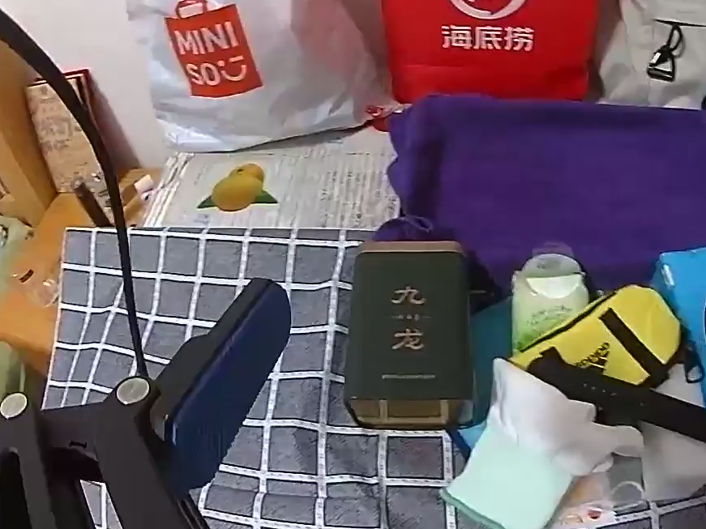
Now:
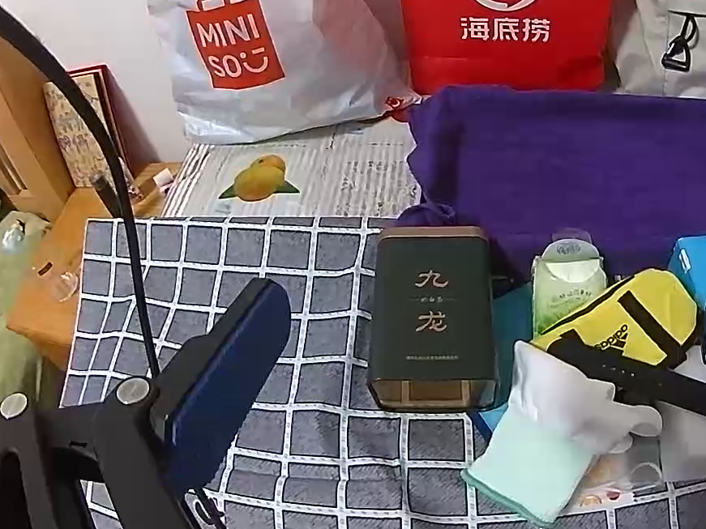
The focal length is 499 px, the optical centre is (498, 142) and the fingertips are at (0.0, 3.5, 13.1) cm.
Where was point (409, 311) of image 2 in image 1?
[386, 328]
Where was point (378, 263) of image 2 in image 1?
[356, 277]
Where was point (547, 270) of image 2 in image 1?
[527, 285]
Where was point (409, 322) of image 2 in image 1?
[386, 339]
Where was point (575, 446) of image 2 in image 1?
[555, 466]
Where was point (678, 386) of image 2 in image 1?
[661, 405]
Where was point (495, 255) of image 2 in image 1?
[474, 270]
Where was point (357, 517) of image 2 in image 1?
out of view
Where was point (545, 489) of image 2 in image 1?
[525, 508]
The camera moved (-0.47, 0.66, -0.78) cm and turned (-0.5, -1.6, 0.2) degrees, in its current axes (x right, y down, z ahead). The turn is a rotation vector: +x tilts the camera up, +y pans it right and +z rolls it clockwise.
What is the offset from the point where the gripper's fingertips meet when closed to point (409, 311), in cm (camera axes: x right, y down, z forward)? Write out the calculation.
Same point in image 1: (386, 328)
Lens distortion: too large to triangulate
Depth by eye ~ 30.1 cm
Right of the camera ~ -5.6 cm
Down from the camera ~ 10.8 cm
From the fingertips = (right, down, depth) - fingertips = (-5.6, 10.8, 30.1) - (0.0, 3.5, 13.1) = (-5.6, 7.3, 17.0) cm
If I closed now, would that point be between the fingertips? no
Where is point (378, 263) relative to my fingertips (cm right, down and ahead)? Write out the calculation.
Same point in image 1: (356, 277)
Lens distortion: too large to triangulate
Depth by eye ~ 33.1 cm
Right of the camera ~ -8.2 cm
Down from the camera ~ 8.4 cm
From the fingertips = (right, down, depth) - fingertips = (-8.2, 8.4, 33.1) - (0.0, 3.5, 13.1) = (-8.2, 4.9, 20.0) cm
If I closed now, would that point be between the fingertips? no
